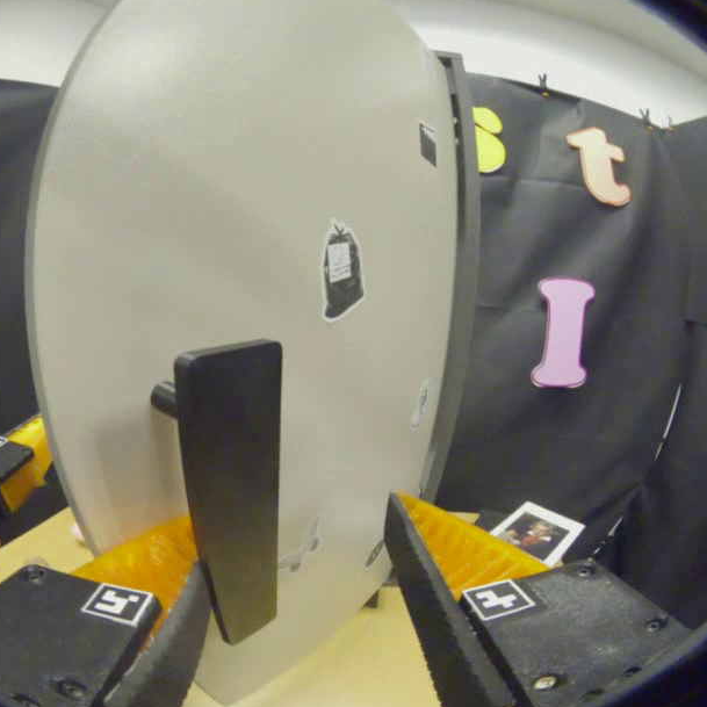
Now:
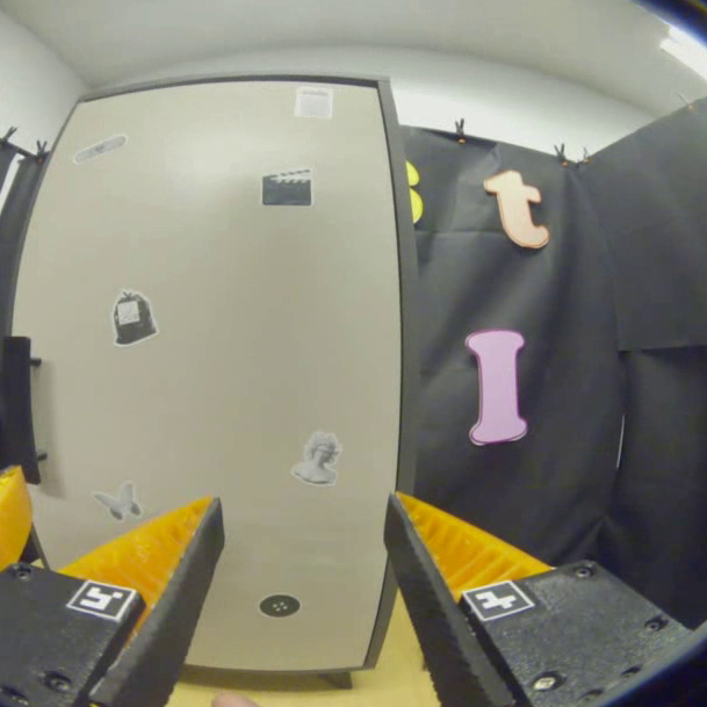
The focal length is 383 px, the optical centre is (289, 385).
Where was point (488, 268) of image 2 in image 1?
[567, 219]
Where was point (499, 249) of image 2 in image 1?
[580, 202]
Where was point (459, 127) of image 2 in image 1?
[542, 81]
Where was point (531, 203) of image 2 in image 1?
[614, 162]
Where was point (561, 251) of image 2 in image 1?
[640, 212]
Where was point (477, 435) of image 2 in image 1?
[538, 377]
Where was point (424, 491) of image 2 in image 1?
[486, 423]
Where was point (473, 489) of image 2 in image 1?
[525, 431]
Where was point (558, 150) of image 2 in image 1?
[644, 114]
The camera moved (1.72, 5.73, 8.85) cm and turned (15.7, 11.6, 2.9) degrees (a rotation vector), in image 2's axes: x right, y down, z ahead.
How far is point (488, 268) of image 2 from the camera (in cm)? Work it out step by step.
Match in image 1: (567, 219)
Lens distortion: too large to triangulate
Estimated depth: about 88.1 cm
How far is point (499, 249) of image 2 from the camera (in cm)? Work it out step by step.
Match in image 1: (580, 202)
Lens distortion: too large to triangulate
Estimated depth: about 88.2 cm
